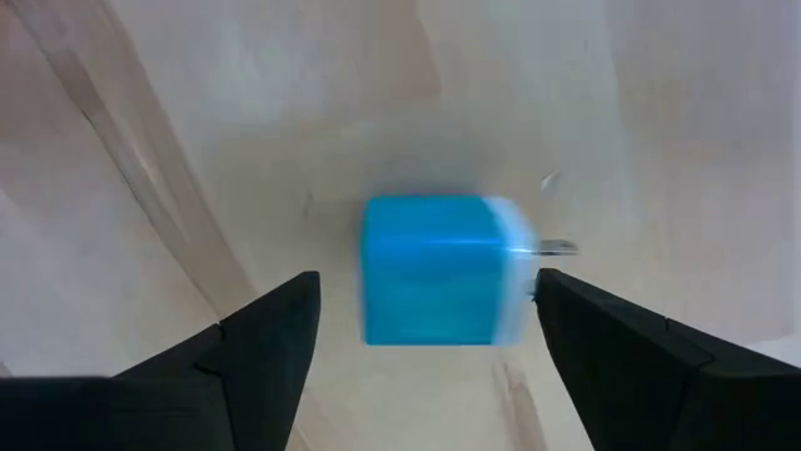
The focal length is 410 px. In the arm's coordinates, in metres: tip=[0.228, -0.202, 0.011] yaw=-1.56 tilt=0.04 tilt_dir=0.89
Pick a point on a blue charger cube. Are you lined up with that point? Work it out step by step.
Blue charger cube: pixel (431, 271)
Where the gripper would land: (439, 295)
Gap right in the image ~ -0.003 m
Gap up in the image ~ 0.011 m
Image right, in the arm's axes = (cos(yaw), sin(yaw)) = (cos(-1.56), sin(-1.56)) = (0.011, -1.000)
Image up, in the arm's axes = (-sin(yaw), cos(yaw)) = (1.000, 0.011)
Move = gap right * image right + gap up * image up = -0.003 * (0.011, -1.000) + 0.011 * (1.000, 0.011) = (0.011, 0.003) m
Goal = tip + move = (0.228, -0.202) + (0.011, 0.003) = (0.239, -0.199) m
Distance to move = sqrt(0.011**2 + 0.003**2) = 0.011 m
Lined up (within 0.02 m)? 0.011 < 0.02, so yes
